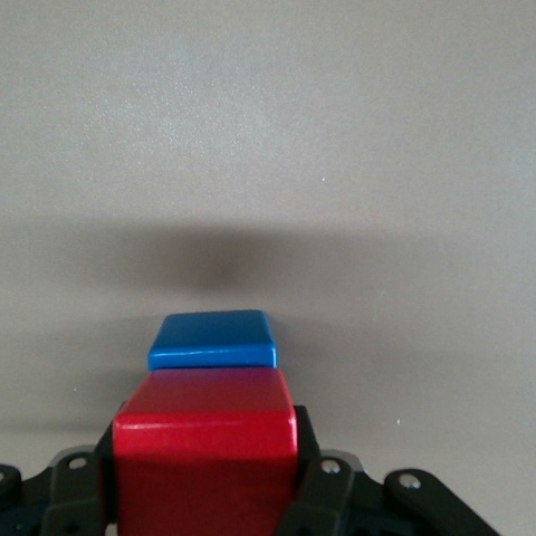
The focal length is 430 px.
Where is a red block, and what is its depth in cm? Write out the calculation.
Position in the image: (207, 449)
Endpoints: (114, 451), (296, 451)
Span in pixels = 296 - 114 = 182 px
Actual span ≈ 4.9 cm
Distance from the camera = focal length × actual span / span in pixels = 430 × 4.9 / 182 = 11.6 cm
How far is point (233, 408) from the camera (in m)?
0.119
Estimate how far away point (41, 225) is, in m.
0.199
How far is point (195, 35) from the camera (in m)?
0.187
